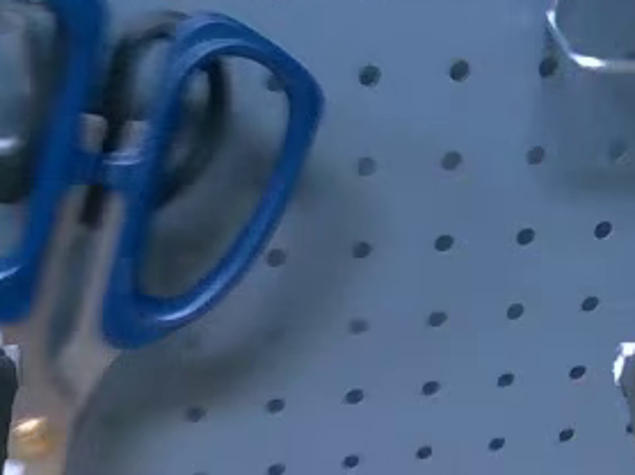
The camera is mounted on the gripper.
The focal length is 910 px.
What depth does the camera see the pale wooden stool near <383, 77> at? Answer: Not in this picture
In this picture, how far from the camera is the blue-handled scissors near <110, 192>? Answer: 198 millimetres
Give me the depth of the spot at <416, 145>. Answer: 244 millimetres
please estimate depth for the spot at <272, 282> Answer: 252 millimetres
